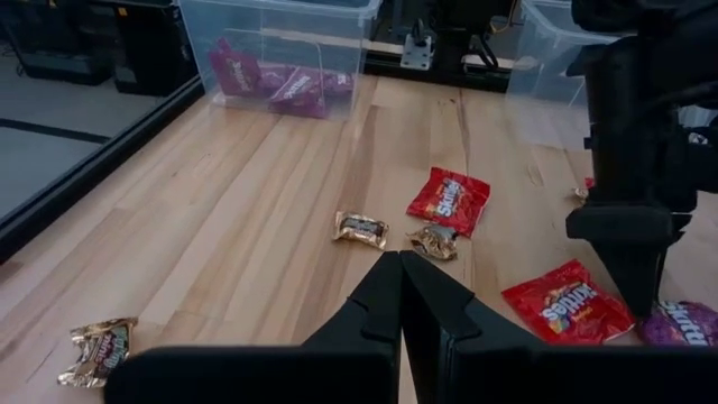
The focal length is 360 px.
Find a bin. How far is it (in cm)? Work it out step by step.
Location: (277, 48)
Opposite edges: (195, 59), (364, 59)
Apparent span = 364 − 195 = 169 px
True span ≈ 22.4 cm
Distance = focal length × true span ÷ apparent span = 360 × 22.4 ÷ 169 = 47.7 cm
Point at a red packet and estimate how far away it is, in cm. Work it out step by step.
Location: (450, 201)
Opposite edges: (422, 188), (482, 212)
Apparent span = √((482 − 422)² + (212 − 188)²) = 65 px
True span ≈ 6.7 cm
Distance = focal length × true span ÷ apparent span = 360 × 6.7 ÷ 65 = 37.1 cm
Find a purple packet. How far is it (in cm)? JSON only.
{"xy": [681, 323], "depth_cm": 27.9}
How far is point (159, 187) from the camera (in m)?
0.379
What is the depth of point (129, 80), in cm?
231.1
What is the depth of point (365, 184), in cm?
40.7
